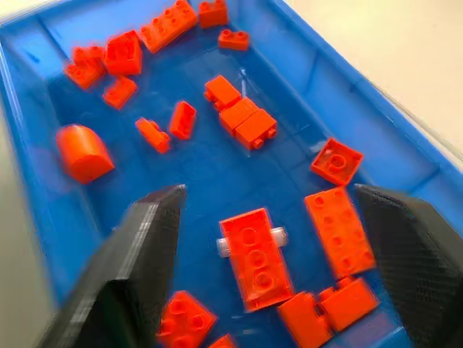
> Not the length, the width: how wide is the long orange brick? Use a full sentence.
A grasp on the long orange brick requires a jaw opening of about 3.0 centimetres.
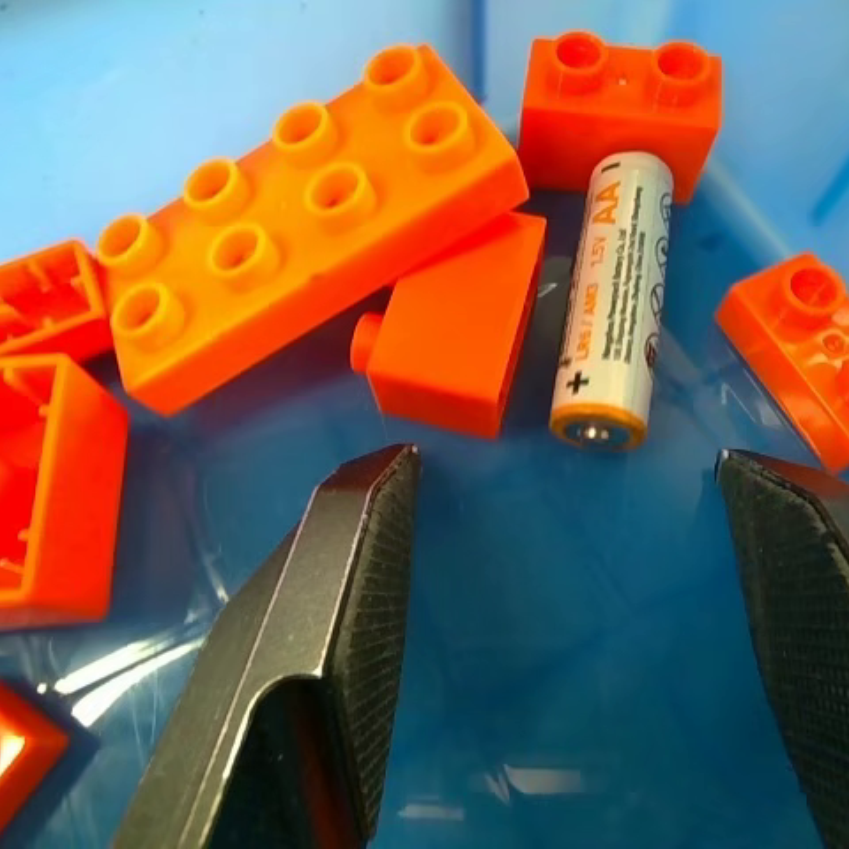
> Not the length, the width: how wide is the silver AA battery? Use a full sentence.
A grasp on the silver AA battery requires a jaw opening of about 1.4 centimetres.
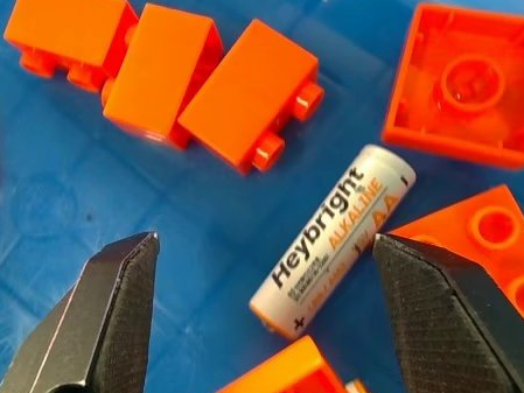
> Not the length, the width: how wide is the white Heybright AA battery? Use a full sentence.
A grasp on the white Heybright AA battery requires a jaw opening of about 1.6 centimetres.
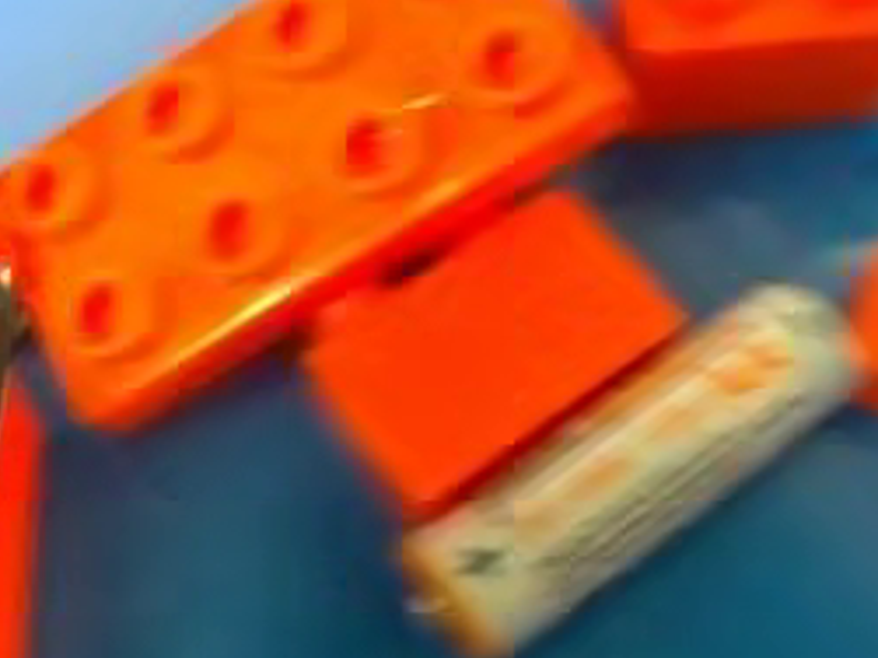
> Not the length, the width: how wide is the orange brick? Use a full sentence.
A grasp on the orange brick requires a jaw opening of about 2.0 centimetres.
